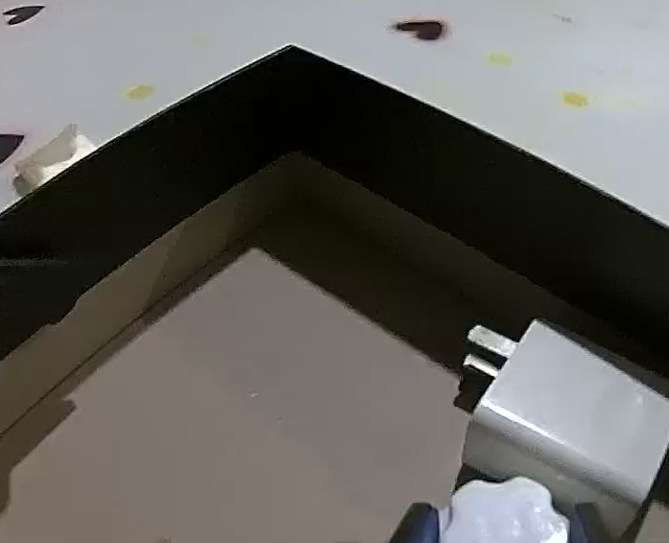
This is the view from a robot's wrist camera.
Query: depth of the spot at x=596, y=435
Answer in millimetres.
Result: 174 millimetres
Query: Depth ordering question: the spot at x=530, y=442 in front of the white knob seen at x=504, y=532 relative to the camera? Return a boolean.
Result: False
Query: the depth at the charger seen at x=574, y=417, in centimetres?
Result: 17.9 centimetres
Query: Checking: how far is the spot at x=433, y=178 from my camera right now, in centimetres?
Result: 22.6 centimetres
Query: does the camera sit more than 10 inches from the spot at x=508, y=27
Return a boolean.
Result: True
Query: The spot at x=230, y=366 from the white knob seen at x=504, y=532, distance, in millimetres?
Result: 121 millimetres
